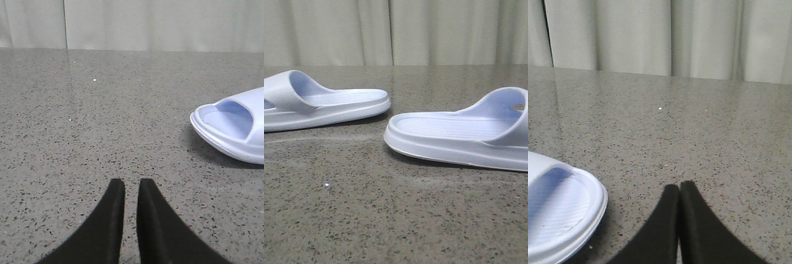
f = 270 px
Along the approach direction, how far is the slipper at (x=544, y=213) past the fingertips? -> 59mm.
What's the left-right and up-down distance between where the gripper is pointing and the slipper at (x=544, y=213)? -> Left: 92mm, down: 49mm.
